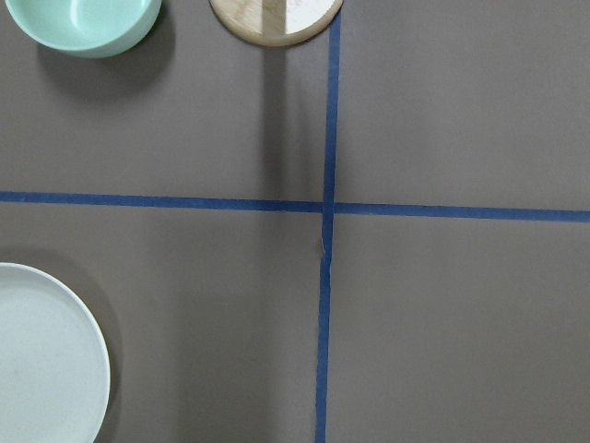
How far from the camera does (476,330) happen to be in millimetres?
377

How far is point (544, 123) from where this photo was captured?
0.39 m

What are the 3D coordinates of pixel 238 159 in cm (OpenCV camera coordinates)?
(-5.4, -5.7, 39.6)

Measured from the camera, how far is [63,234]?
40.1 centimetres

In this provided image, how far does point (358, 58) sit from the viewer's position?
0.40m

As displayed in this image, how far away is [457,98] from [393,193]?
4.15 inches

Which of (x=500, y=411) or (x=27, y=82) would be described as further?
(x=27, y=82)

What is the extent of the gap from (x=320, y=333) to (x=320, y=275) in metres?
0.05

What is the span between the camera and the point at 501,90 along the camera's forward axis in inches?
15.28

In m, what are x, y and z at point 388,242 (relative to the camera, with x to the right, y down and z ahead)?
(0.083, 0.020, 0.385)

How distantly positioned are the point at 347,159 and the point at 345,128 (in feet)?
0.09

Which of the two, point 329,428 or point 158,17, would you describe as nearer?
point 329,428

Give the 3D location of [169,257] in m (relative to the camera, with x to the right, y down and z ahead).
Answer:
(-0.117, 0.035, 0.394)

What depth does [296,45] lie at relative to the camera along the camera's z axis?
40.0 cm

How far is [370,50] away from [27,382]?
443mm

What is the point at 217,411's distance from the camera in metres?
0.38

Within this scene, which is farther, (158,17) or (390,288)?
(158,17)

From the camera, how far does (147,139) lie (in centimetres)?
40.1

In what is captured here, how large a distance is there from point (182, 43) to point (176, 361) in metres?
0.30

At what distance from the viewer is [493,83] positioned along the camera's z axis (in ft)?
1.28

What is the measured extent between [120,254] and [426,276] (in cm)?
28.1
